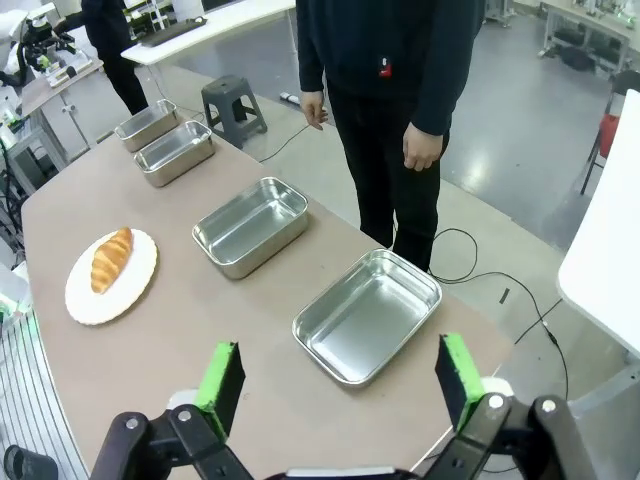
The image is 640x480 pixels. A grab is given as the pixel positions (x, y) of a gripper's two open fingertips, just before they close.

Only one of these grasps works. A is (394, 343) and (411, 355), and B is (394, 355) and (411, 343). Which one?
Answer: A

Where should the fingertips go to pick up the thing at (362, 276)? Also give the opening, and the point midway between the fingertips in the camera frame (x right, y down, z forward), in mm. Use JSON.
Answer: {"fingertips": [[339, 272], [360, 301]], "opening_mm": 60, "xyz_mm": [42, 57, 518]}

